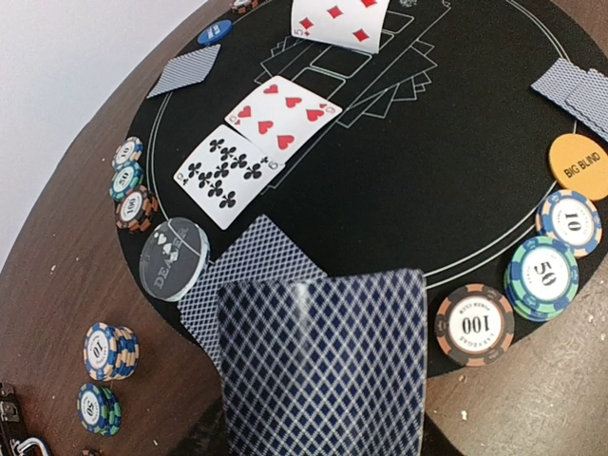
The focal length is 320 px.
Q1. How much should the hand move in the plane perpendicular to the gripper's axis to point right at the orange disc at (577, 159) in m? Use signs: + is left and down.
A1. -0.162, -0.070

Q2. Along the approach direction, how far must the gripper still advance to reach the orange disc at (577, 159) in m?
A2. 0.093

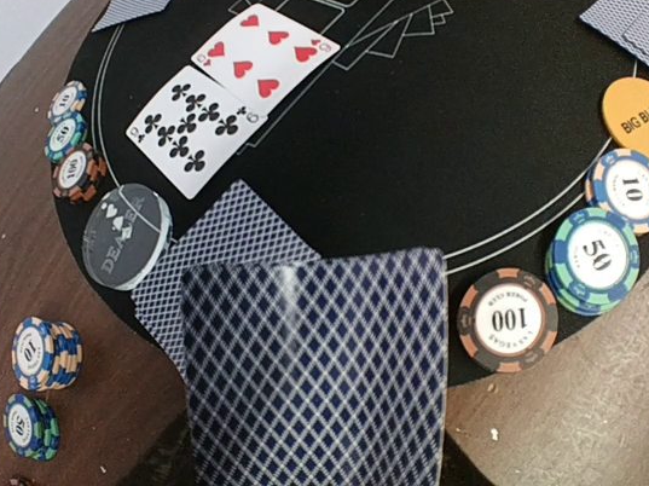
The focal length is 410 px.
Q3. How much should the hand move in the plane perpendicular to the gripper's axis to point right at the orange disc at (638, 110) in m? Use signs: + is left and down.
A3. -0.163, -0.069

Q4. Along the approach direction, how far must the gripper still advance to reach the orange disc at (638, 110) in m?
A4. 0.093

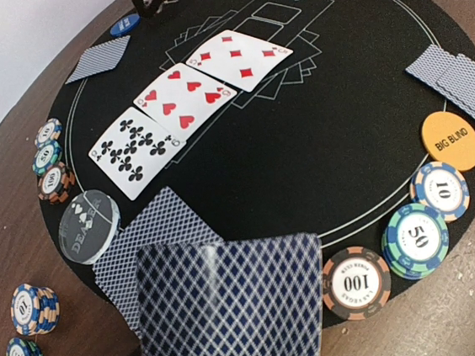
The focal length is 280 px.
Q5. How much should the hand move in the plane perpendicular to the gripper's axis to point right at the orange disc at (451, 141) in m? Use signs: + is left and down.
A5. -0.157, -0.066

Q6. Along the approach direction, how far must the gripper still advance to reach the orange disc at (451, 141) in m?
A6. 0.090

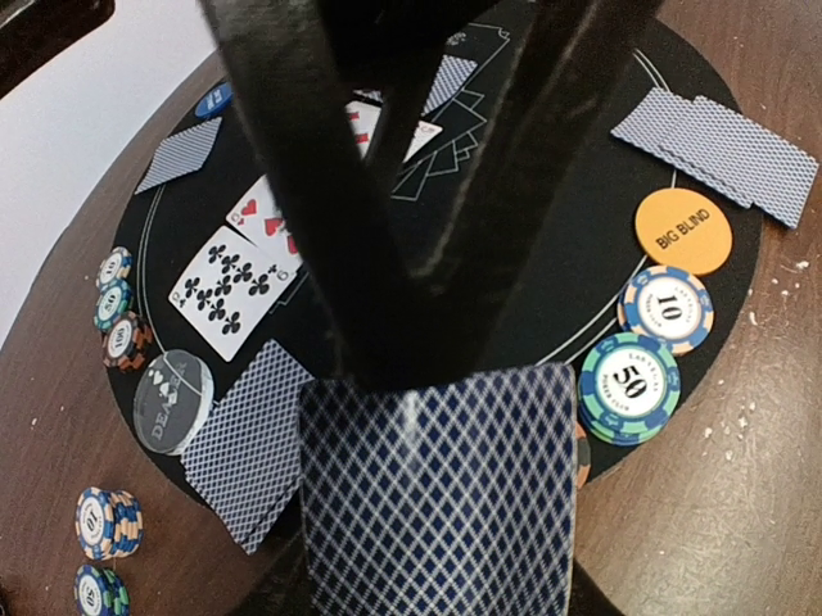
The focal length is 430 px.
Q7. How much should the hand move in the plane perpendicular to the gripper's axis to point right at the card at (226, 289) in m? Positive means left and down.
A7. +0.118, -0.006

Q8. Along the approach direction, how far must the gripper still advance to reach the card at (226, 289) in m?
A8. 0.160

